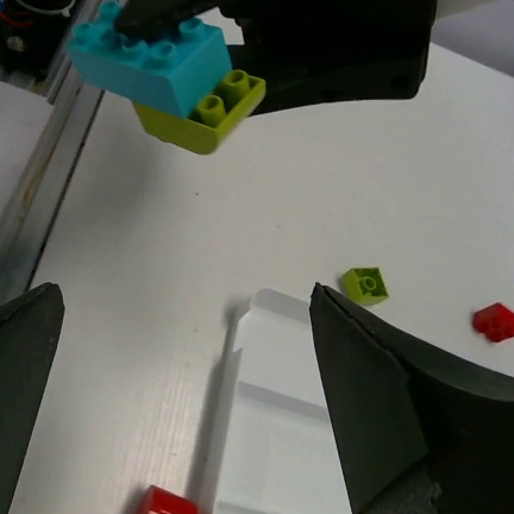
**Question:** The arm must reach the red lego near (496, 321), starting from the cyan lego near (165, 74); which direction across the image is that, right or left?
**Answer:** right

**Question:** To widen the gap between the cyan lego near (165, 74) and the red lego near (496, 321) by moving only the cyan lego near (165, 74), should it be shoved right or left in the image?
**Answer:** left

